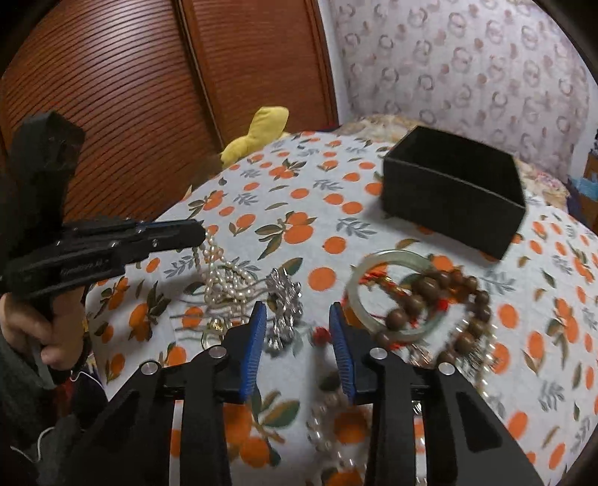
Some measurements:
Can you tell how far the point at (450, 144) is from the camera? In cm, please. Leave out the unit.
20.5
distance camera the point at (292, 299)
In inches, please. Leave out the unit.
6.1
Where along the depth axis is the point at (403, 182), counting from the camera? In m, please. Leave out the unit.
0.169
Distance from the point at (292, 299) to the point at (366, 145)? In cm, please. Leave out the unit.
28.3
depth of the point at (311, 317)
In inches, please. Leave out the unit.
5.9
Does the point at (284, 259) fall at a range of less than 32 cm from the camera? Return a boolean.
true
